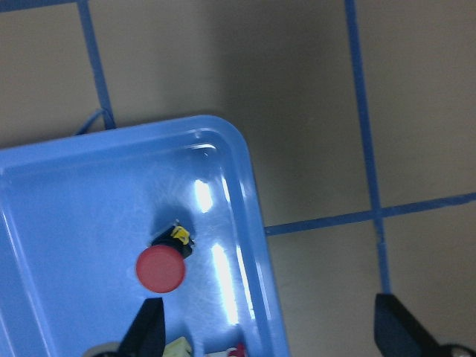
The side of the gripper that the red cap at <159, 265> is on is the left.
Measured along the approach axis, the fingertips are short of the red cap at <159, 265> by 107 millimetres.
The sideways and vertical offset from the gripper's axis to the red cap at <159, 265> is 76 millimetres to the left and 22 millimetres down.
